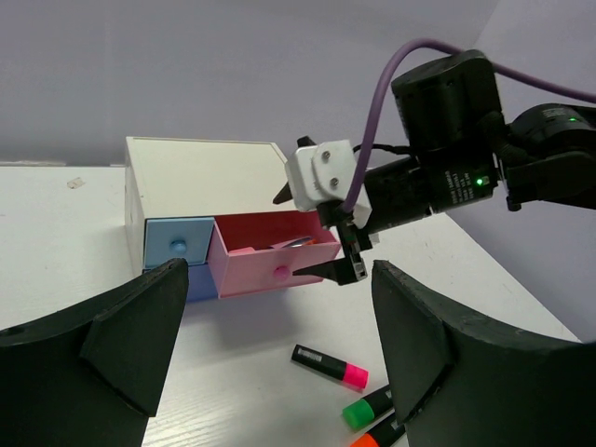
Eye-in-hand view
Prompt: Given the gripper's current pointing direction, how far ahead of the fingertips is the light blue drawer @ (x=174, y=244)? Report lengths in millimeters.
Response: 169 mm

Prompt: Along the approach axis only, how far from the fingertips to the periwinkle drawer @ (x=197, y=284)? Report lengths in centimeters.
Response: 17.1 cm

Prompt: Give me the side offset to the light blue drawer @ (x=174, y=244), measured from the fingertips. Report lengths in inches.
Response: left 5.1 in

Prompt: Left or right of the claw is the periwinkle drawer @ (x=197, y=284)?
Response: left

